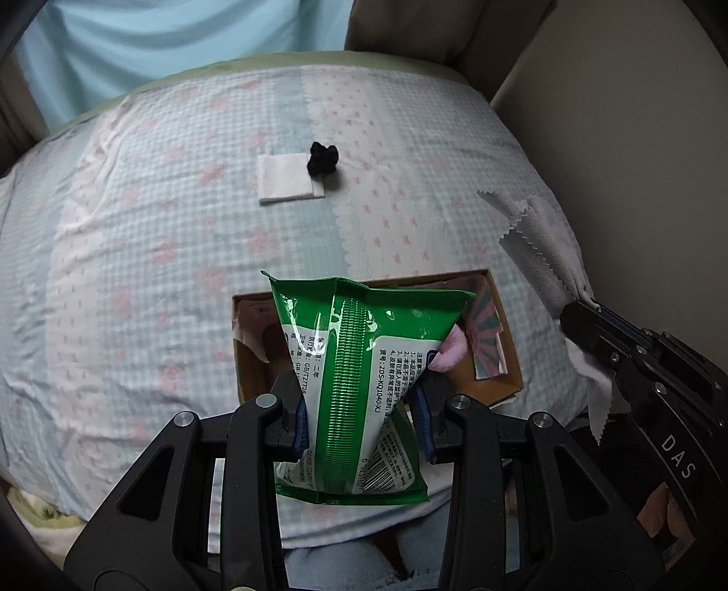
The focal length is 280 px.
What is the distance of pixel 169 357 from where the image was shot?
303 millimetres

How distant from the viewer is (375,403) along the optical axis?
7.8 centimetres

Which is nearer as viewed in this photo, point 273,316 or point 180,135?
point 273,316

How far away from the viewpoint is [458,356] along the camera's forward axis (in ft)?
0.966

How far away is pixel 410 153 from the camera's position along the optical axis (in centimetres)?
49.7

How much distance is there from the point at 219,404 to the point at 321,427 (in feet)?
1.002

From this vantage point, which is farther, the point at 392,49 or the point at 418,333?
the point at 392,49

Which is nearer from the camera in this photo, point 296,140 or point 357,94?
point 296,140

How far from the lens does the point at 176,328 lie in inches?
12.55

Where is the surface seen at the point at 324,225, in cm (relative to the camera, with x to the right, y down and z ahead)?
(-6.0, -8.2, 41.6)

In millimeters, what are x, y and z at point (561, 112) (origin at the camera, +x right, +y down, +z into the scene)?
(581, -494, 565)

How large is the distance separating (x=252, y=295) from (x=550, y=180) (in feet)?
2.846

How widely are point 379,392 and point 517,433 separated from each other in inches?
1.68

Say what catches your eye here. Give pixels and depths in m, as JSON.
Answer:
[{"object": "bed", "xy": [136, 227], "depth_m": 0.343}, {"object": "box", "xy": [500, 363], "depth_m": 0.312}, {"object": "green wipes pack", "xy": [364, 363], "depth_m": 0.080}]

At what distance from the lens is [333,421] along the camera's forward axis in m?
0.076

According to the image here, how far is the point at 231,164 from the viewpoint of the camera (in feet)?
1.361

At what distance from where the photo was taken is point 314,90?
50.9 centimetres

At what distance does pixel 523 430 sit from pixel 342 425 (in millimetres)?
54
